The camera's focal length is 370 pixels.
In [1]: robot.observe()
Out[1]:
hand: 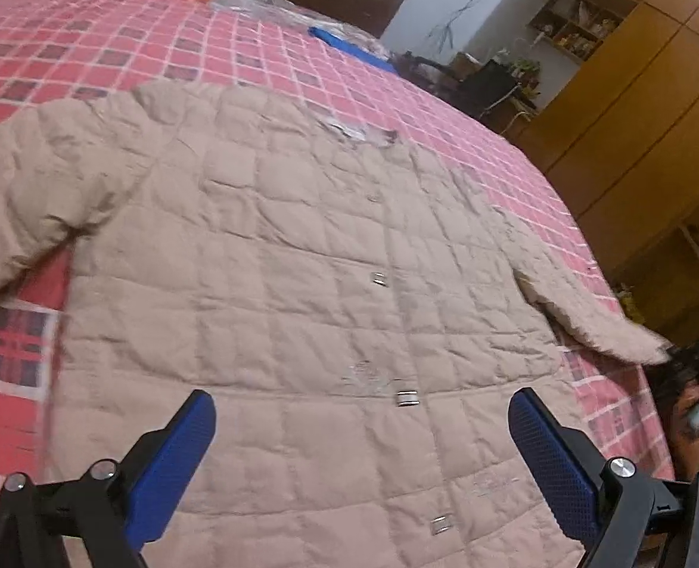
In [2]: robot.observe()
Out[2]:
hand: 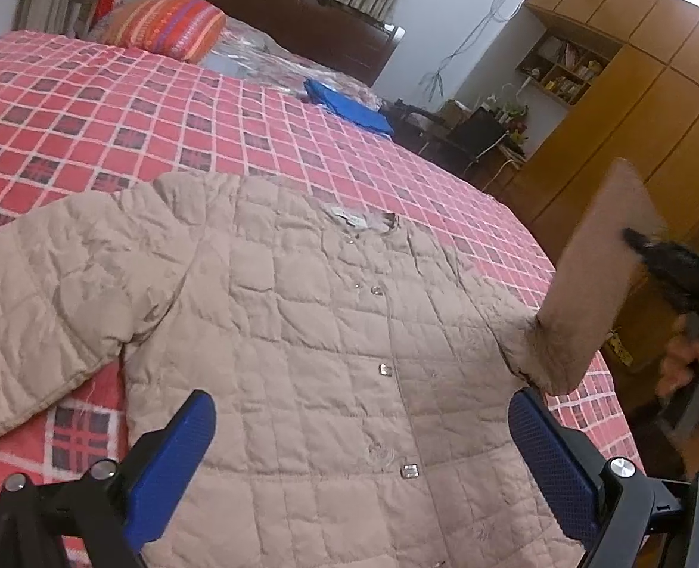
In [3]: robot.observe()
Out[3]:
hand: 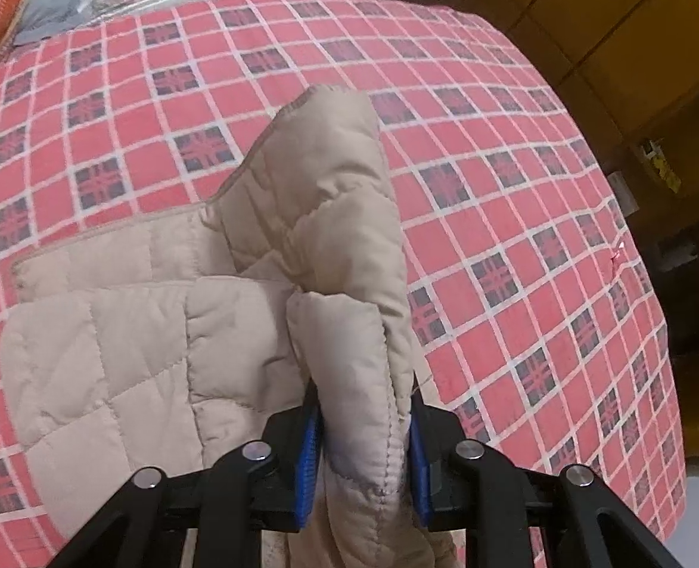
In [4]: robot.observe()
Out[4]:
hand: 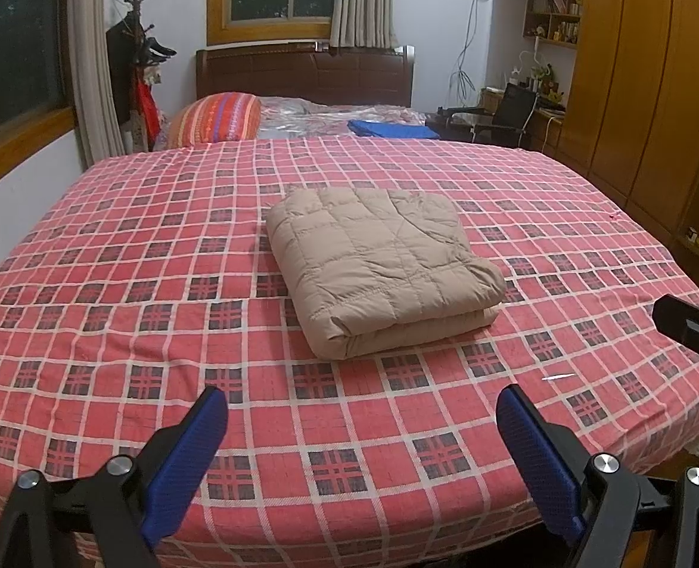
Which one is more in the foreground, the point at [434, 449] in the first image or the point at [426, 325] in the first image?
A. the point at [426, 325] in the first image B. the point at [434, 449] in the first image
B
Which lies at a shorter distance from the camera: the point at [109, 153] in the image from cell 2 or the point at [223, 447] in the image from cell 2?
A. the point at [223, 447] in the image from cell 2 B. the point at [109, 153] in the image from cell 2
A
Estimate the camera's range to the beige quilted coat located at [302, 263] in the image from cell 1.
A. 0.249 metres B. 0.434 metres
A
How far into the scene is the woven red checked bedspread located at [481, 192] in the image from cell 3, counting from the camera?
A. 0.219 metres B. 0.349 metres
B
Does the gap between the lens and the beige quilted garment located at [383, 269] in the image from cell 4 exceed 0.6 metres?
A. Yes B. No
B
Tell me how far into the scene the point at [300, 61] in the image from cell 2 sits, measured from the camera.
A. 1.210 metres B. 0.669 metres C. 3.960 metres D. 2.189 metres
D
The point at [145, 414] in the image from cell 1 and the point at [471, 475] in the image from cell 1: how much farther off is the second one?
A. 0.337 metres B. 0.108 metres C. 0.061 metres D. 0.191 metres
C
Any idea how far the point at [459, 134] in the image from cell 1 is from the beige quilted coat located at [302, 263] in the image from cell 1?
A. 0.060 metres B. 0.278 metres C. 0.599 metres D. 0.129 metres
C
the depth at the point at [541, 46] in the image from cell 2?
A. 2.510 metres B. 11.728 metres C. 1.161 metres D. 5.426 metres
A
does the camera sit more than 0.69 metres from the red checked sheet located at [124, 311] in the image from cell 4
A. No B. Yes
A
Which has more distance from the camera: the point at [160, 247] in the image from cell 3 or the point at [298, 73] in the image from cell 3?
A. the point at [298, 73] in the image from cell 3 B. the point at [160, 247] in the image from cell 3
A
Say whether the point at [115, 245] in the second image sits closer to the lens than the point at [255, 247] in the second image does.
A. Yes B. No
A
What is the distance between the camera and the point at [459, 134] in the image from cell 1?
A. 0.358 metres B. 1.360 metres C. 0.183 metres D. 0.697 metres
D
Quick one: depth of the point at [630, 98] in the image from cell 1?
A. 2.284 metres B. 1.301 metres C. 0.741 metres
B
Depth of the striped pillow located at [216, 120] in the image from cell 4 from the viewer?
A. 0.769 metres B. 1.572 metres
B
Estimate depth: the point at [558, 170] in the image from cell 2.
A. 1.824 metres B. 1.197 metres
A
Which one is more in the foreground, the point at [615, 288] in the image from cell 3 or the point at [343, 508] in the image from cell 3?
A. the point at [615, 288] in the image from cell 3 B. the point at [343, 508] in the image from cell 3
B
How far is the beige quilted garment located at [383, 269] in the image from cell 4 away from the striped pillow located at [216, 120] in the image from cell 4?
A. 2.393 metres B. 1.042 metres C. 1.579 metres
C
